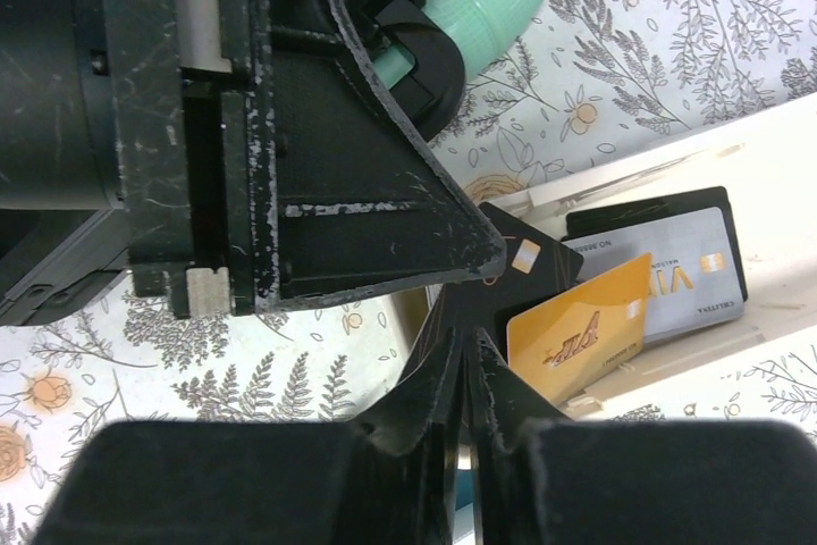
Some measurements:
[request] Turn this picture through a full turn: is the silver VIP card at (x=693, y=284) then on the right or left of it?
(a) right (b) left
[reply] a
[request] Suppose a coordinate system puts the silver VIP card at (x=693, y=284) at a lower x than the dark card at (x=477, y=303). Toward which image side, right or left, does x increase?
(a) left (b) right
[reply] a
